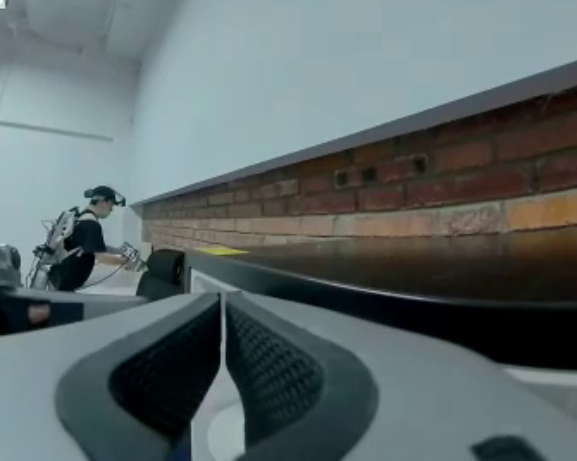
**Question:** Please give distance of the spot at pixel column 248, row 355 from the spot at pixel column 335, row 215. [inches] Return JSON.
**Answer:** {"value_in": 23.1}

**Question:** How far does the spot at pixel column 197, row 307 lie from the point of view of this shot (inches)? Return JSON.
**Answer:** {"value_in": 3.9}

**Question:** Which one is more distant from the lens: the spot at pixel column 186, row 386 or the spot at pixel column 190, row 140? Return JSON.
**Answer:** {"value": "spot at pixel column 190, row 140"}

